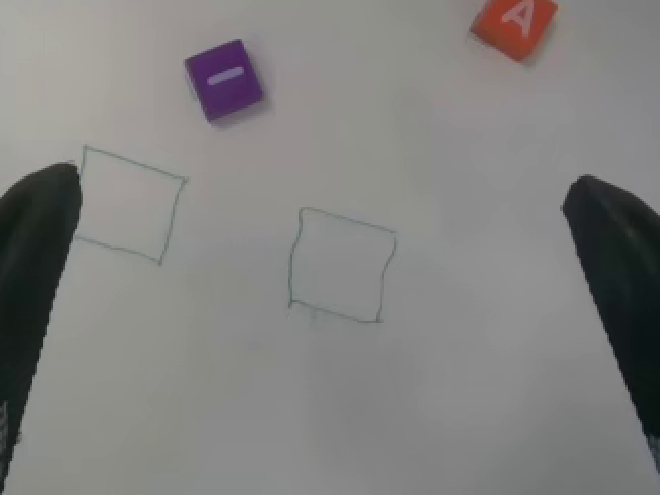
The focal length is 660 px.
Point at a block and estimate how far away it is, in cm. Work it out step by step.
Location: (512, 21)
Edge pixels: (487, 1), (543, 35)
Size in the image = √((543 - 487)² + (35 - 1)²) = 66 px
Physical size ≈ 3.2 cm
Distance from the camera = focal length · physical size / size in the image = 660 · 3.2 / 66 = 32.0 cm
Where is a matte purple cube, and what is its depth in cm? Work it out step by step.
Location: (220, 69)
Edge pixels: (211, 49), (236, 110)
Size in the image = √((236 - 211)² + (110 - 49)²) = 66 px
Physical size ≈ 3.2 cm
Distance from the camera = focal length · physical size / size in the image = 660 · 3.2 / 66 = 32.0 cm
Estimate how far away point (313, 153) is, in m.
0.330
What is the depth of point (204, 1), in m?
0.330
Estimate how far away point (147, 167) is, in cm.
32.6
